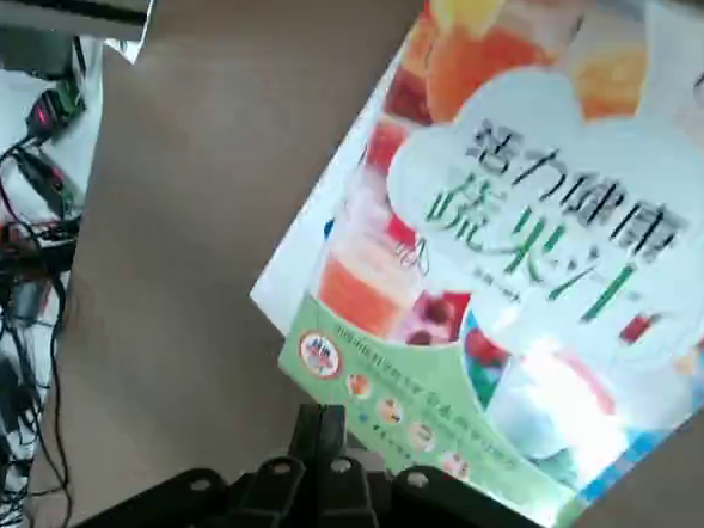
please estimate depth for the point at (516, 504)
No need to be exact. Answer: about 9 in
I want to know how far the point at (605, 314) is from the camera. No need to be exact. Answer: about 7 in
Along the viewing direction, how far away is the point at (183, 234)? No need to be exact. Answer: about 15 in
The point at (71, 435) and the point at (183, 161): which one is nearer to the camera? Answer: the point at (183, 161)
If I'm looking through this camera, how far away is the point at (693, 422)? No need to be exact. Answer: about 9 in
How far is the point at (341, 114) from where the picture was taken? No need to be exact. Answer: about 11 in
